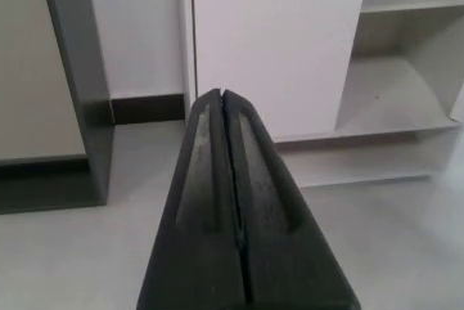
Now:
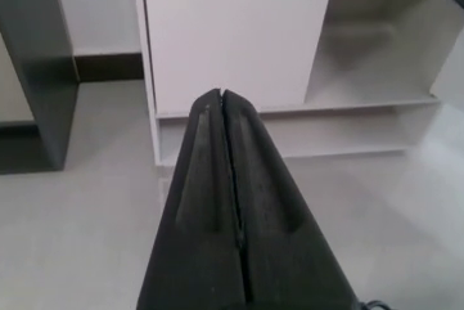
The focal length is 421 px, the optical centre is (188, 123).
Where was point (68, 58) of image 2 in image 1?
[106, 101]
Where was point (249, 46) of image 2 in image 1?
[285, 78]
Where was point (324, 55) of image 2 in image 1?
[351, 86]
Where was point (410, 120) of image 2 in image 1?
[433, 146]
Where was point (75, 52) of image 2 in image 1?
[112, 95]
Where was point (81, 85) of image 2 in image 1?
[117, 127]
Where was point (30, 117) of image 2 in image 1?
[82, 151]
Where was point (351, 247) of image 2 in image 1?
[392, 267]
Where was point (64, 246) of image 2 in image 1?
[114, 275]
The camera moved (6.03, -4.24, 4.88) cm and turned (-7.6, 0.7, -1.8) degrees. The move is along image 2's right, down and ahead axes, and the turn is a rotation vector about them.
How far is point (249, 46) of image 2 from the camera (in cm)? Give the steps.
In image 1: (285, 78)
Lens distortion: small
With the camera's turn undone = (285, 78) rotated by (7.6, -0.7, 1.8) degrees = (284, 24)
Shift in x = 284 - 249 = 35 px
Pixels from centre = 284 - 188 = 96 px
Depth = (focal length * move right - pixels from centre * move ahead) / shift = (421 * 6.03 - 96 * 4.88) / 35 = (2538.63 - 468.48) / 35 = 2070.15 / 35 = 59.1 cm
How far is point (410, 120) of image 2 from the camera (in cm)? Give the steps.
In image 1: (433, 146)
Lens distortion: small
With the camera's turn undone = (433, 146) rotated by (7.6, -0.7, 1.8) degrees = (426, 98)
Shift in y = 98 - 120 = -22 px
Pixels from centre = 98 - 123 = -25 px
Depth = (focal length * move down - pixels from centre * move ahead) / shift = (421 * (-4.24) - (-25) * 4.88) / (-22) = (-1785.04 - (-122)) / (-22) = -1663.04 / (-22) = 75.6 cm
